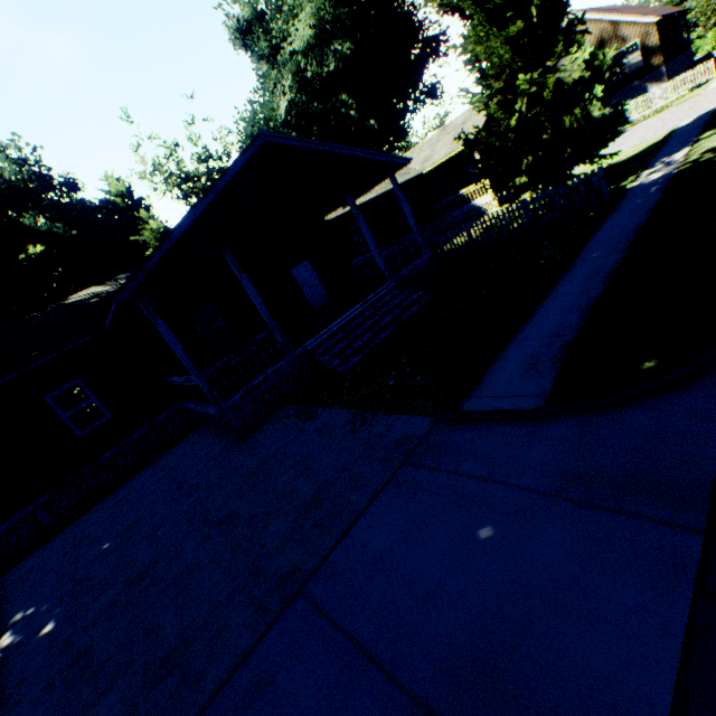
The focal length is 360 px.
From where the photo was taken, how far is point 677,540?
9.05ft

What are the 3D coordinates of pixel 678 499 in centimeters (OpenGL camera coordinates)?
(269, -119, -300)

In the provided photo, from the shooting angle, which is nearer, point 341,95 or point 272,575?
point 272,575

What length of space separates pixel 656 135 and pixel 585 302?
1888 centimetres

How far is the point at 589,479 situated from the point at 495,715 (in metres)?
2.16

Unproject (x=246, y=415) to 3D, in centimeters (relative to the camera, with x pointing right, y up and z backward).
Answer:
(-355, -184, -1141)

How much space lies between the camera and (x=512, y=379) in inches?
222

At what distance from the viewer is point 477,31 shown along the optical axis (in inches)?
488

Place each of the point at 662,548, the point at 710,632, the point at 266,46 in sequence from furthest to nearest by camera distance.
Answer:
the point at 266,46
the point at 662,548
the point at 710,632

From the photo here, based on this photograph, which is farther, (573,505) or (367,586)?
(367,586)

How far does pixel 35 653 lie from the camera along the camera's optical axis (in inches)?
228

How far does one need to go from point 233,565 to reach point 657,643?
491 centimetres

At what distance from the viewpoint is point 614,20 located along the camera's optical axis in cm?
3000

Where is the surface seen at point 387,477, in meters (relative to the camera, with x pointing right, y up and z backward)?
(0.43, -1.74, -5.24)

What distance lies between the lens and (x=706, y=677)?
2107 mm

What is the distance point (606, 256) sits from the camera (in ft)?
26.0

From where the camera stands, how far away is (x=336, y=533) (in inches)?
187

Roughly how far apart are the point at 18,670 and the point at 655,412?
974cm

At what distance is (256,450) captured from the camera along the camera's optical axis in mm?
8555

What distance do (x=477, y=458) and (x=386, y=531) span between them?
4.80 ft

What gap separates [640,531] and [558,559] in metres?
0.68

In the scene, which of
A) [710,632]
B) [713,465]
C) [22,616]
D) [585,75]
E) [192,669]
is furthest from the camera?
[585,75]

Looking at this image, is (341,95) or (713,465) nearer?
(713,465)
